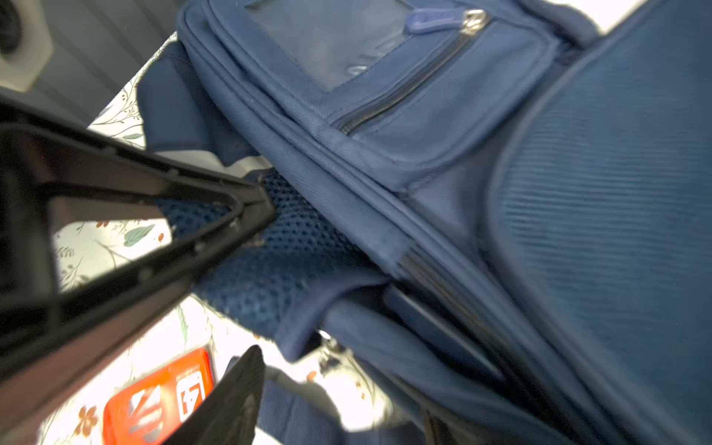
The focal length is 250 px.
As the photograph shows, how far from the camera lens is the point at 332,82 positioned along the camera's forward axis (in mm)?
135

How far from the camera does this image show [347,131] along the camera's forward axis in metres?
0.11

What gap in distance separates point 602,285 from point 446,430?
0.06 m

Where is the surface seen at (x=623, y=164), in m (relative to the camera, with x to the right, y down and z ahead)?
(0.097, -0.018, 0.087)

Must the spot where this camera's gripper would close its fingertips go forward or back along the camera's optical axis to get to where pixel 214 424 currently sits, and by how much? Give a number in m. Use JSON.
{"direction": "back", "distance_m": 0.037}

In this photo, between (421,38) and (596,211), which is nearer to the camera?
(596,211)

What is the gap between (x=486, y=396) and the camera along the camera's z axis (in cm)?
7.1

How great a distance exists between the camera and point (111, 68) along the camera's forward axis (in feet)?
1.10

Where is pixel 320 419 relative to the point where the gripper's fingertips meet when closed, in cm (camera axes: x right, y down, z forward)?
(-1.7, 6.6, 6.1)

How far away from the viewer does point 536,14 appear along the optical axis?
5.49 inches

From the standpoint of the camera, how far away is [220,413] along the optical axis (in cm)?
6.1

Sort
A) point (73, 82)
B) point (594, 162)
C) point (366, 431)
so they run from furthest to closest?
point (73, 82), point (366, 431), point (594, 162)

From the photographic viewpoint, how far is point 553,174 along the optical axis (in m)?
0.09

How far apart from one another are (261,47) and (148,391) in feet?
0.74

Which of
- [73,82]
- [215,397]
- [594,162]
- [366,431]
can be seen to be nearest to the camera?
[215,397]

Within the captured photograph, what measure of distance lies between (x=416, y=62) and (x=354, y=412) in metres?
0.20

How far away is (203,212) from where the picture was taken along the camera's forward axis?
0.09 m

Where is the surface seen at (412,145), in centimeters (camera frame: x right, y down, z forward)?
(2.7, -2.8, 10.2)

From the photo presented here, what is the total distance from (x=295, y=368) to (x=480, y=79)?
0.20 metres

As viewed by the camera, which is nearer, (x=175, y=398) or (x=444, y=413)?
(x=444, y=413)

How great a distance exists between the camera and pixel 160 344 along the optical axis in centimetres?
19.5

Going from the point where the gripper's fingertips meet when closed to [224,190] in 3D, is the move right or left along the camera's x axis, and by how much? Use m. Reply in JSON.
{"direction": "left", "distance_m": 0.043}

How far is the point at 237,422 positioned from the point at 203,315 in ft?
0.53

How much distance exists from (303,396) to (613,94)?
220 millimetres

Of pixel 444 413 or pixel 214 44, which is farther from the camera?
pixel 214 44

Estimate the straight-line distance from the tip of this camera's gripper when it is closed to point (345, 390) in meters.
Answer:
0.09

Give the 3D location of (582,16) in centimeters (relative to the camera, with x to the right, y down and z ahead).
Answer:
(12.3, -9.9, 13.0)
